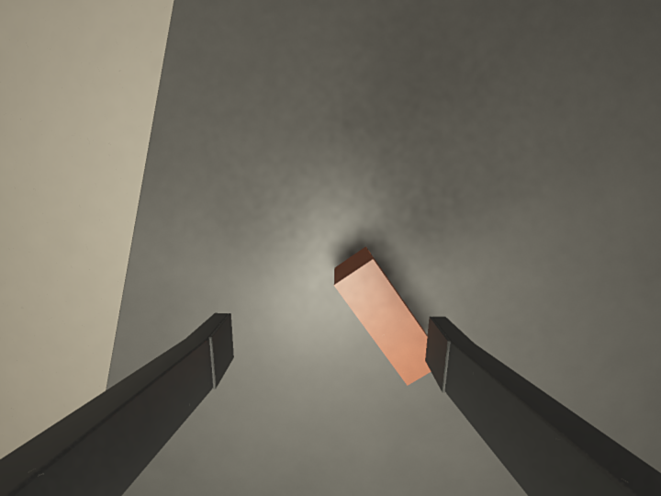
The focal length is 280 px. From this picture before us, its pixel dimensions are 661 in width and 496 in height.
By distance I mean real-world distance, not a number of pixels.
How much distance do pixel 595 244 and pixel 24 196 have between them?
65.15 inches

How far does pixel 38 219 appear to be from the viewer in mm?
1105

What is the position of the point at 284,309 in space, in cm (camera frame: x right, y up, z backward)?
(-3.6, -4.8, -21.9)

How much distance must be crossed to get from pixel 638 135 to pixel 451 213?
132 mm

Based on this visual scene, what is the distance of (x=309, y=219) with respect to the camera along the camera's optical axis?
0.205 meters

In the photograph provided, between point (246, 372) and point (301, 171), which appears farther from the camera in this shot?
point (246, 372)

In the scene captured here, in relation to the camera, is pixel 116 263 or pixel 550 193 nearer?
pixel 550 193

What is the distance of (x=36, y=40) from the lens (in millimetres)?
983

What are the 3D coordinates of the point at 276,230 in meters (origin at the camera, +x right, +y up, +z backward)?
(-0.040, 0.013, -0.207)

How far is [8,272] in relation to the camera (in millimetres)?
1150

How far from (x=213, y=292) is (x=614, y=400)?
33.5 centimetres

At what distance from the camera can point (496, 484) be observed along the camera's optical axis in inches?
9.68

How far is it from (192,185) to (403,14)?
0.181 metres

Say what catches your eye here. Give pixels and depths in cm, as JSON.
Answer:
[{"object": "block", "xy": [383, 314], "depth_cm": 17.4}]

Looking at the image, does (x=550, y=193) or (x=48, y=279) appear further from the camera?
(x=48, y=279)

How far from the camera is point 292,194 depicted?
0.662 feet

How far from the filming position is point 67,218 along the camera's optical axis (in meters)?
1.101

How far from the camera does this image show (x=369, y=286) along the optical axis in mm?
170
